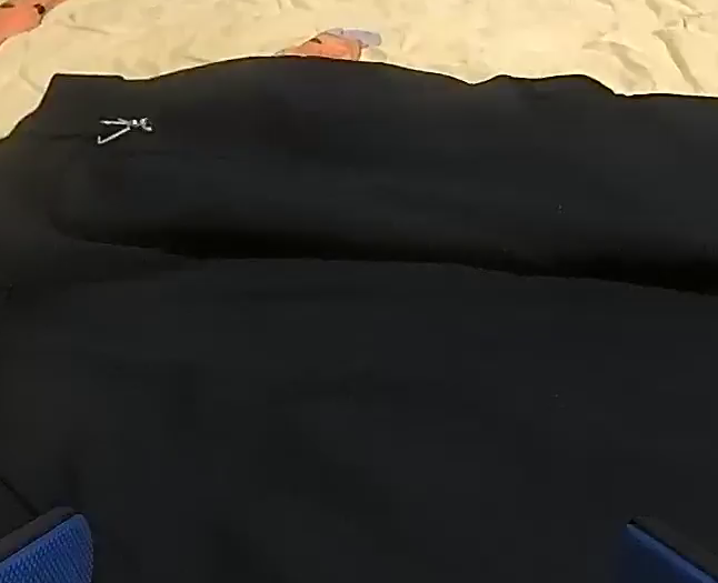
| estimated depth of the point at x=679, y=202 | 30.6 cm. |
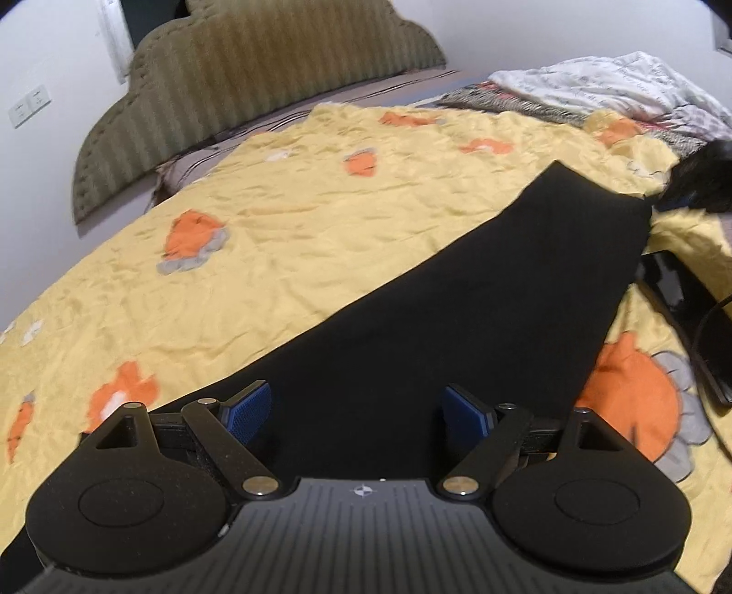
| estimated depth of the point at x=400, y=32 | 143.9 cm. |
